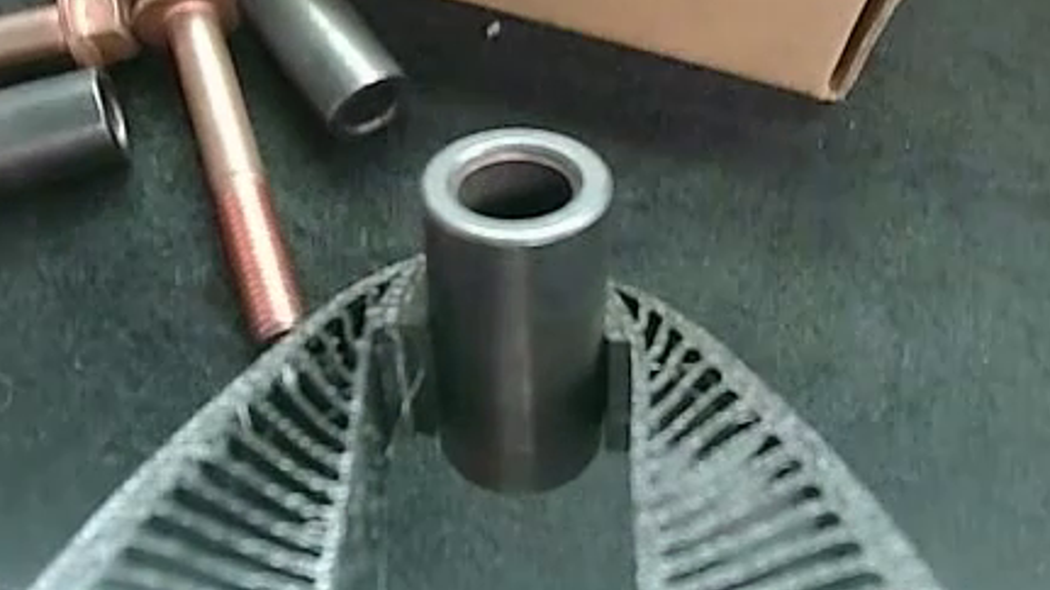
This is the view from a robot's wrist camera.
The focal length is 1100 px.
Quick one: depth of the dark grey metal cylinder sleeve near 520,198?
12.0 cm.

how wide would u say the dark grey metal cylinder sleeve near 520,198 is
1.8 cm.

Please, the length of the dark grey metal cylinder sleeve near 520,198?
4.0 cm.

